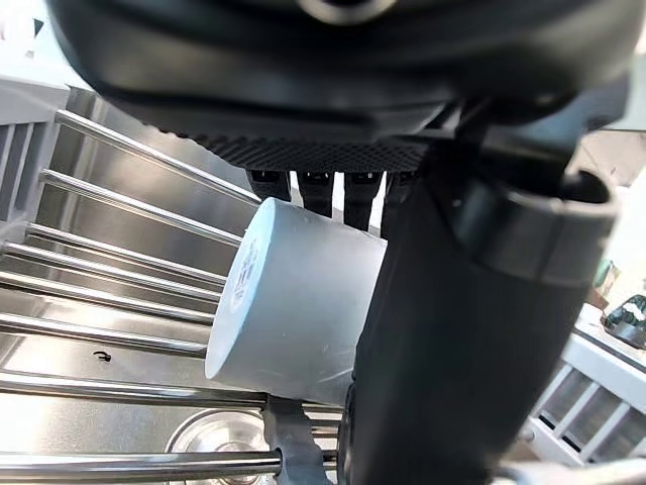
depth at pixel (50, 467) ... 7.4 cm
depth to pixel (407, 128) ... 5.3 cm
pixel (602, 99) compared to pixel (311, 266), nearer ... Pixel (602, 99)
